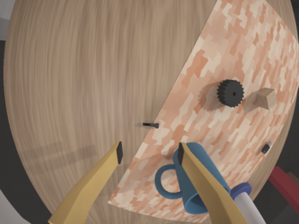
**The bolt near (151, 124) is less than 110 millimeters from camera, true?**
no

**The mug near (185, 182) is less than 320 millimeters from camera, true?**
yes

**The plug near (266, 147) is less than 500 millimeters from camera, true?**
yes

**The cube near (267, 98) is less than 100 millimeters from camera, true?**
no

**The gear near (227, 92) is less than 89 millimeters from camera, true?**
no

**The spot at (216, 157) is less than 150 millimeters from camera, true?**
no

